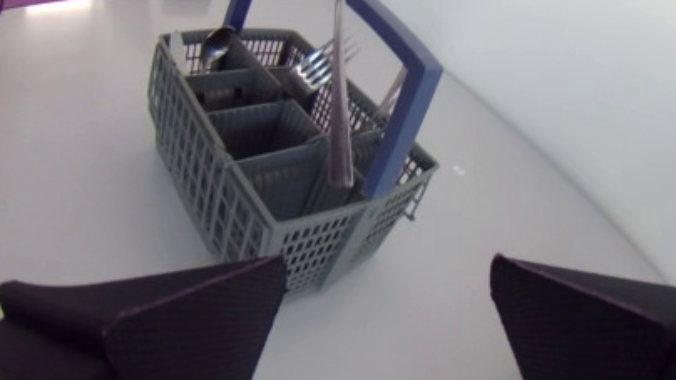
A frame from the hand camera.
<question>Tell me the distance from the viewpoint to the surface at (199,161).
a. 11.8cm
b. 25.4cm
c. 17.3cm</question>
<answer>b.</answer>
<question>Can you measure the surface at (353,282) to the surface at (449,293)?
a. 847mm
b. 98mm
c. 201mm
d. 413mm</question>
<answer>b.</answer>
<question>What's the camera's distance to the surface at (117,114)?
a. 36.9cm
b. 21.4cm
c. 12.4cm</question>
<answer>a.</answer>
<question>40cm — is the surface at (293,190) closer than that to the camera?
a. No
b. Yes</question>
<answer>b.</answer>
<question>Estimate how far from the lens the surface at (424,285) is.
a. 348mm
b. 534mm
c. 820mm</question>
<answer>a.</answer>
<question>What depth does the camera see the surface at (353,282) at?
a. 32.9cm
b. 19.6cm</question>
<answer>a.</answer>
